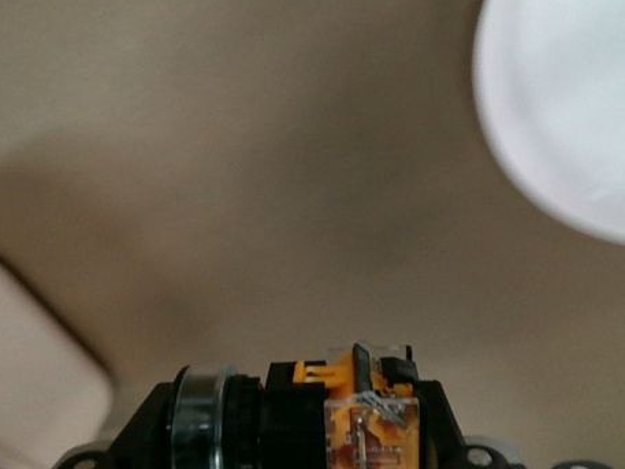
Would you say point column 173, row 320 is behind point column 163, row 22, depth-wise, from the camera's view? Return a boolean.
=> true
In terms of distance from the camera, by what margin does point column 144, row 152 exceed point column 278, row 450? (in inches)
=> 6.9 in
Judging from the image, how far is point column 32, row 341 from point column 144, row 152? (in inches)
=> 7.6 in
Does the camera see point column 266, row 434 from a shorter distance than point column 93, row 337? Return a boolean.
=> true
